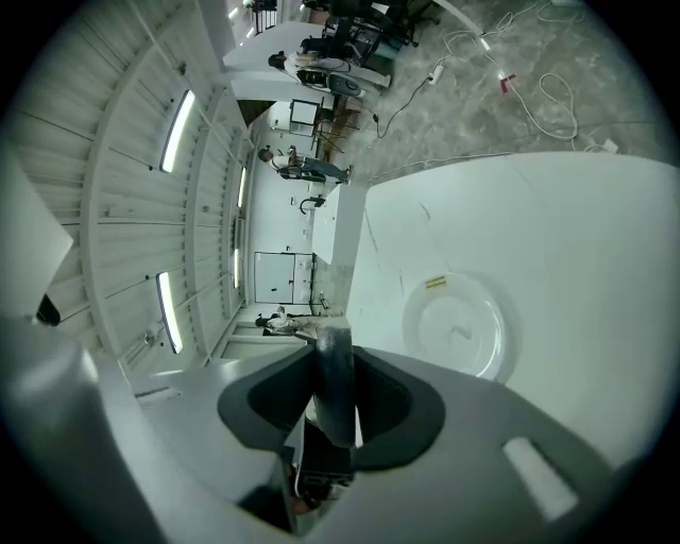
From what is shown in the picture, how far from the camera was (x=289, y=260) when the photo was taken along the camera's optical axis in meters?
3.692

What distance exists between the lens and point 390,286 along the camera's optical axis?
0.325 metres

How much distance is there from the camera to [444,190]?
0.196 metres

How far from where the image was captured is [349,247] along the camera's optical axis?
5.146 ft

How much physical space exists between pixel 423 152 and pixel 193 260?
12.545 ft

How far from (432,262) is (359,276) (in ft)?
0.868

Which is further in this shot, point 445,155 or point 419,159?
point 419,159

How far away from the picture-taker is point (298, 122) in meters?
2.345

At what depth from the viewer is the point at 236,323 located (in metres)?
4.538

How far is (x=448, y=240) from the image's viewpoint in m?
0.193

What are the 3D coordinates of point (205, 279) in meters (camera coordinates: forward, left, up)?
(3.264, 3.188, -0.279)

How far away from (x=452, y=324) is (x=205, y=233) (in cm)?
447.6

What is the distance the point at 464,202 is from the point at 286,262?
3.772m

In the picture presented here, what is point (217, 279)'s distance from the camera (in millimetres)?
3797

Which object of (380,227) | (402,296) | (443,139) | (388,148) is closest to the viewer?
(402,296)

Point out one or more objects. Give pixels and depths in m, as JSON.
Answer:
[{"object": "plate", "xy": [457, 324], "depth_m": 0.164}]

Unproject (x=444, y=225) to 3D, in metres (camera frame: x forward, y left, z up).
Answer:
(0.200, -0.154, 0.061)

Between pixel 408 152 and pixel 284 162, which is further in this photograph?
pixel 284 162
